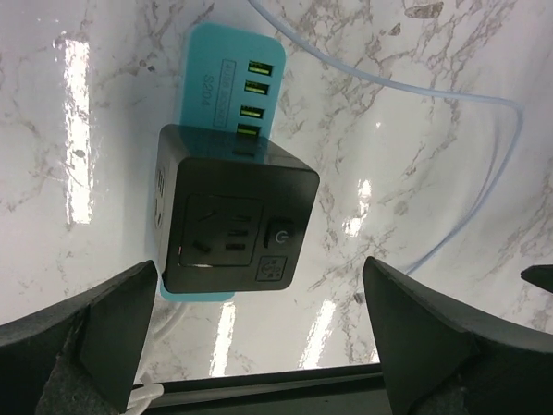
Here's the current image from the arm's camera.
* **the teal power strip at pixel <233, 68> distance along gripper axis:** 88 millimetres
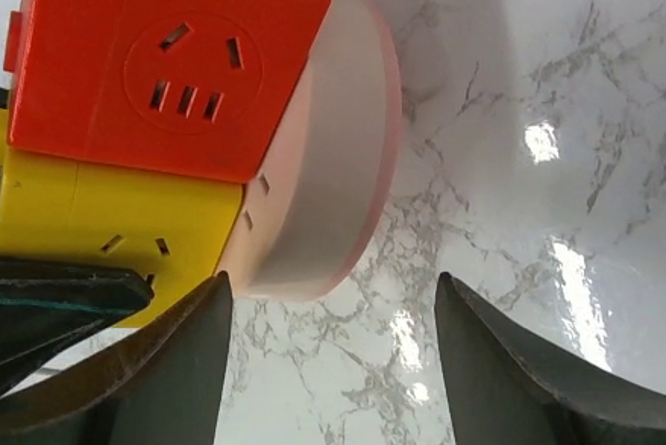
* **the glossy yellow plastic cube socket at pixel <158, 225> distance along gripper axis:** 16 millimetres
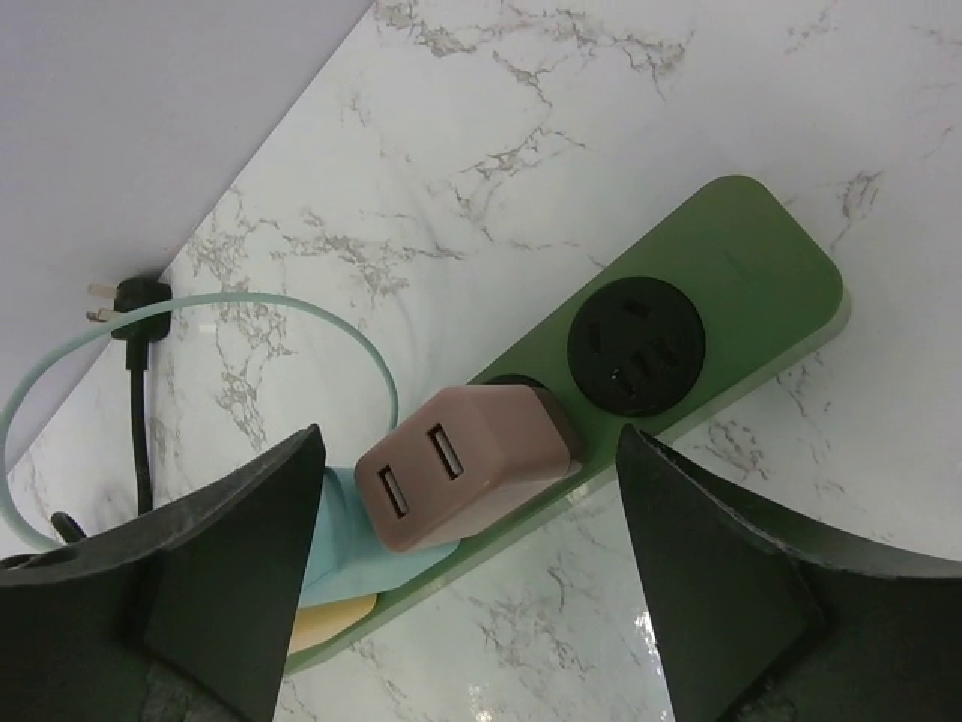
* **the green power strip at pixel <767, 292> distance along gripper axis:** 19 millimetres
